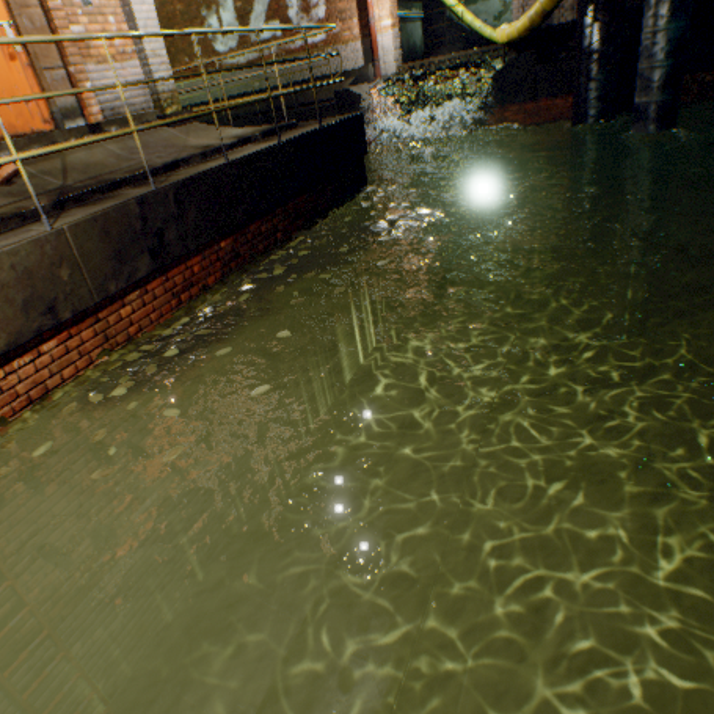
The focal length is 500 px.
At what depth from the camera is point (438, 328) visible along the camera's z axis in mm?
11816

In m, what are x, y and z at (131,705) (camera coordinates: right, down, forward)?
(-2.25, 3.46, 4.75)

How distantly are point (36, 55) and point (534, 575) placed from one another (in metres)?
8.87

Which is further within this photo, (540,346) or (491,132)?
(491,132)

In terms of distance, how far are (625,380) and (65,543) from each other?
31.7ft

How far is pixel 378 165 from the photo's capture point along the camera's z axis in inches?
556

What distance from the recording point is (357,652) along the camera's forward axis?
224 inches

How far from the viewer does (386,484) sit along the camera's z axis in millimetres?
7805

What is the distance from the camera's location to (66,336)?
411 cm

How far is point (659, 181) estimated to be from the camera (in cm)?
946

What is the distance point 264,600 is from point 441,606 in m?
2.19

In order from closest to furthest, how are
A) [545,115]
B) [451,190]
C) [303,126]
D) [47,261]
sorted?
[47,261]
[303,126]
[545,115]
[451,190]

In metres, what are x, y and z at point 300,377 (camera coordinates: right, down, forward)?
(-0.90, 0.33, 7.73)

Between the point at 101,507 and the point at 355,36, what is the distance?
1499 cm

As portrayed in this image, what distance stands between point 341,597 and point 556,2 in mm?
12024

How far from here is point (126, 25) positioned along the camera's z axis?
704 centimetres

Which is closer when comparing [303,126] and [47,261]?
[47,261]

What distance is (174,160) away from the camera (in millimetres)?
6144

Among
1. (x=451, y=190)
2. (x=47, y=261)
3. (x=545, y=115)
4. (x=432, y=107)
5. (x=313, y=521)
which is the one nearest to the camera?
(x=47, y=261)

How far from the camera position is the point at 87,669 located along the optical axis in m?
4.48

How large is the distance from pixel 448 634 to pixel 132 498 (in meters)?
3.93

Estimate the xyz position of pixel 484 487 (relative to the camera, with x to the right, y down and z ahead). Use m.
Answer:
(1.93, 2.02, 7.85)

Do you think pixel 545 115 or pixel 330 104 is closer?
pixel 545 115
